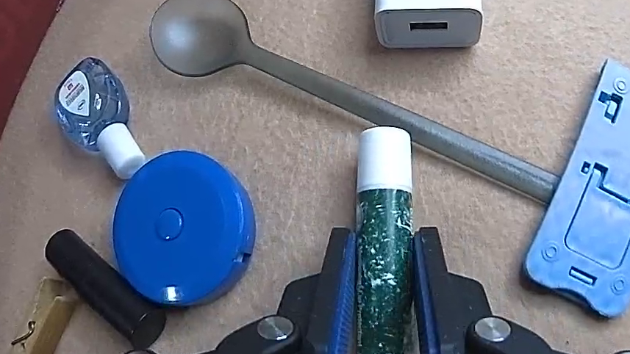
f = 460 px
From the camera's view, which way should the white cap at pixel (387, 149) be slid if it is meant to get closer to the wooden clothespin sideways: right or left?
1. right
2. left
2
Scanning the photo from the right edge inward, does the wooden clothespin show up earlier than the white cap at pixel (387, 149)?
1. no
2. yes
1
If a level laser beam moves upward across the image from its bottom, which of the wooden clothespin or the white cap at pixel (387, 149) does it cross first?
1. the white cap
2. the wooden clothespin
2
